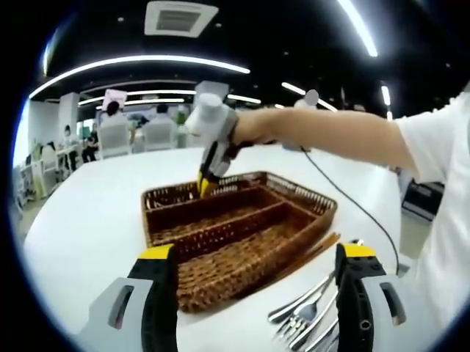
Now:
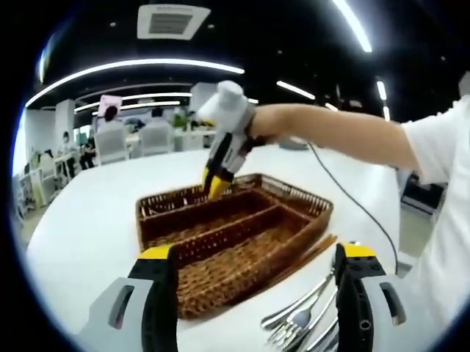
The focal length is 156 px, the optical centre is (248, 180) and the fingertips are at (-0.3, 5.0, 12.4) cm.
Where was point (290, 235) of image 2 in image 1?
[295, 231]
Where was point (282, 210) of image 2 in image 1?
[287, 207]
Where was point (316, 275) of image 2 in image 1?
[320, 272]
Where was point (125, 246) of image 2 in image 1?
[130, 237]
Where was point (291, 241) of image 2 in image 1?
[298, 236]
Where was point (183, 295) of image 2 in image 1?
[189, 288]
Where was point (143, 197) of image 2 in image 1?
[148, 190]
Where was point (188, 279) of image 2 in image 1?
[194, 272]
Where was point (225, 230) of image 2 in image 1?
[233, 224]
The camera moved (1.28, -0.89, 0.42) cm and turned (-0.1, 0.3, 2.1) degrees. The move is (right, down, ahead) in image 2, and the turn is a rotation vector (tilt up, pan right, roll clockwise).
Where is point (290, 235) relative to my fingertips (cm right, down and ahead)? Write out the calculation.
Same point in image 1: (295, 231)
Lens distortion: small
With the camera's turn undone = (295, 231) rotated by (0.1, -0.3, -2.1) degrees = (296, 229)
Disparity in x = 296 - 290 = 6 px, too small to triangulate
Depth ~ 26.7 cm
Right of the camera ~ 7.8 cm
Down from the camera ~ 10.2 cm
From the fingertips = (right, down, depth) - fingertips = (7.8, 10.2, 26.7) - (-0.3, 5.0, 12.4) = (8.1, 5.2, 14.3) cm
Would the fingertips close on that exact spot? no
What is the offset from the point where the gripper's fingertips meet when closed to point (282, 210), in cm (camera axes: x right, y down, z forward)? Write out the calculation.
Same point in image 1: (287, 207)
Lens distortion: small
With the camera's turn undone = (287, 207) rotated by (0.1, -0.3, -2.1) degrees = (287, 205)
Disparity in x = 287 - 282 = 5 px, too small to triangulate
Depth ~ 29.1 cm
Right of the camera ~ 6.6 cm
Down from the camera ~ 5.9 cm
From the fingertips = (right, down, depth) - fingertips = (6.6, 5.9, 29.1) - (-0.3, 5.0, 12.4) = (6.9, 0.9, 16.7) cm
Would the fingertips close on that exact spot? no
